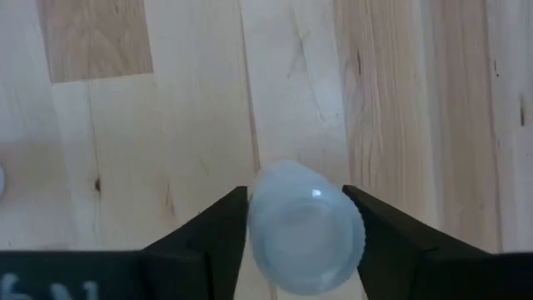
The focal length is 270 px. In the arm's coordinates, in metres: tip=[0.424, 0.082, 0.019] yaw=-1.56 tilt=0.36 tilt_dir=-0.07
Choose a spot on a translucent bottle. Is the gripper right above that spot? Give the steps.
Translucent bottle: at (282, 200)
Where the gripper would land: (295, 197)
Error right in the picture ≈ -0.007 m
Error up in the picture ≈ 0.004 m
Picture right, in the arm's axes = (cos(yaw), sin(yaw)) = (cos(-1.56), sin(-1.56)) = (0.011, -1.000)
Picture up, in the arm's axes = (-sin(yaw), cos(yaw)) = (1.000, 0.011)
Move = error right × picture right + error up × picture up = -0.007 × (0.011, -1.000) + 0.004 × (1.000, 0.011) = (0.004, 0.007) m
Target = tip + move = (0.424, 0.082) + (0.004, 0.007) = (0.428, 0.089) m
Distance to move = √(0.004² + 0.007²) = 0.008 m
Lined up (within 0.02 m)? 0.008 < 0.02, so yes
